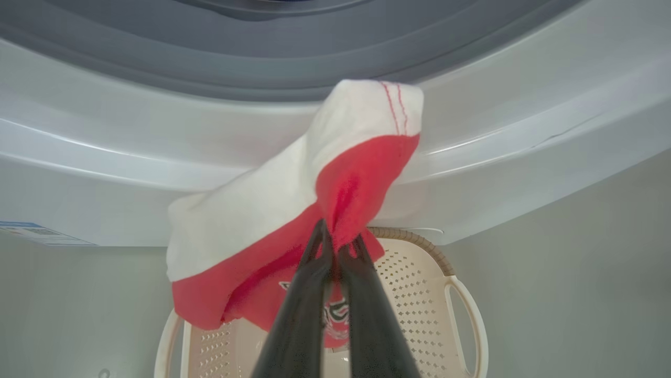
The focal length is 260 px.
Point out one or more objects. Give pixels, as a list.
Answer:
- red jersey (361, 178)

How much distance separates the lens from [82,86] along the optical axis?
12.4cm

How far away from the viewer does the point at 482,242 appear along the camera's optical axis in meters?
0.520

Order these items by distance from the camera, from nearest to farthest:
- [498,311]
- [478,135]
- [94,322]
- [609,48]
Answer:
[609,48] → [478,135] → [94,322] → [498,311]

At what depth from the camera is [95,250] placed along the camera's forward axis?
1.200ft

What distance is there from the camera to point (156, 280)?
0.369 meters

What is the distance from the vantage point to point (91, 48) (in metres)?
0.111

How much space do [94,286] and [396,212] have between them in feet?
1.403

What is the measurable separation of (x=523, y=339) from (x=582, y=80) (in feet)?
1.633

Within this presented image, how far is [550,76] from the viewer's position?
0.133m

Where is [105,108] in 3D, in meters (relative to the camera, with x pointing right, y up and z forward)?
(-0.130, 0.053, 0.139)

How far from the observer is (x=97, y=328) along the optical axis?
0.331 m

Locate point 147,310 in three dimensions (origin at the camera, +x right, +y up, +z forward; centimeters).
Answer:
(-26.5, -15.0, 35.2)

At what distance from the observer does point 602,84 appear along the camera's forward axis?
13.2cm

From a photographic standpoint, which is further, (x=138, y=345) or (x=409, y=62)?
(x=138, y=345)

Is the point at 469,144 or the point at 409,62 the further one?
the point at 469,144

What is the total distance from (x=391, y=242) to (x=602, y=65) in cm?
23.4

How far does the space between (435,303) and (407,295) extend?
0.046 m
